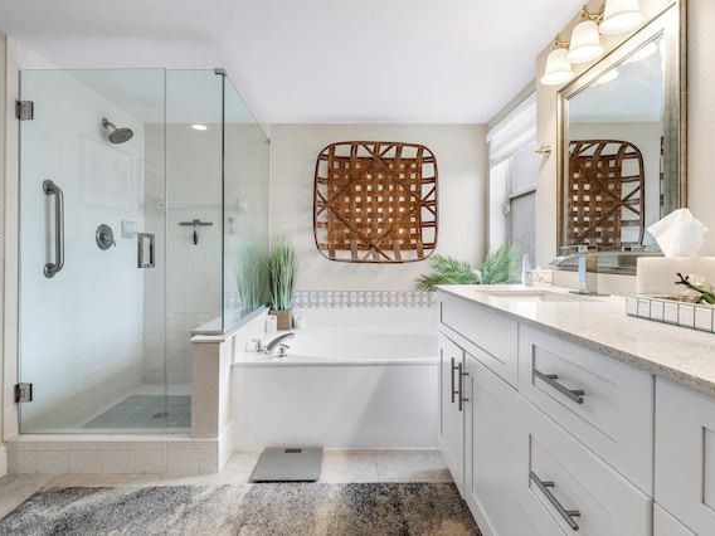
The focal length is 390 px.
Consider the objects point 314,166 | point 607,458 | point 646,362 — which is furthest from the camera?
point 314,166

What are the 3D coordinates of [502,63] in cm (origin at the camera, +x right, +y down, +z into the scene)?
(81, -114, 218)

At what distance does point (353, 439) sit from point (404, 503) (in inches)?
20.1

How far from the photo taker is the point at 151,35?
75.4 inches

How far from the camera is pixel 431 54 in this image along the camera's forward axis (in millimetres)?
2066

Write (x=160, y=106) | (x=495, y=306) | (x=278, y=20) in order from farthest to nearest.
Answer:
(x=160, y=106) → (x=278, y=20) → (x=495, y=306)

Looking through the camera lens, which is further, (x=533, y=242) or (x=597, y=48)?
(x=533, y=242)

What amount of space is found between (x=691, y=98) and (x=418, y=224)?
202 cm

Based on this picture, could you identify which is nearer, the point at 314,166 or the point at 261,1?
the point at 261,1

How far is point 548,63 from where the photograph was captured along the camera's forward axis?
1.76 meters

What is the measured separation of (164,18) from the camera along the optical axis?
176 centimetres

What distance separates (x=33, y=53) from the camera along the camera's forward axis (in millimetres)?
2006

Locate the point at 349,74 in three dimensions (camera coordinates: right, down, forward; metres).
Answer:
(-0.05, -1.15, 2.31)

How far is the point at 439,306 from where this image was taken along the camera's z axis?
1969mm

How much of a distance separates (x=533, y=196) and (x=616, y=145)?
127 cm

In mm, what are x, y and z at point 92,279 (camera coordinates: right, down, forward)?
(-1530, 69, 2206)

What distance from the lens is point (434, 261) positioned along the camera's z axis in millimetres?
3170

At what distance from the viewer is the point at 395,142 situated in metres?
3.14

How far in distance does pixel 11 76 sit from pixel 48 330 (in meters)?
1.29

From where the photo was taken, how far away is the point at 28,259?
1.95 metres

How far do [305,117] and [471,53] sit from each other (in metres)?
1.39

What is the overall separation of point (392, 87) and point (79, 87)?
180 centimetres

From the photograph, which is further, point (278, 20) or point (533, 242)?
point (533, 242)
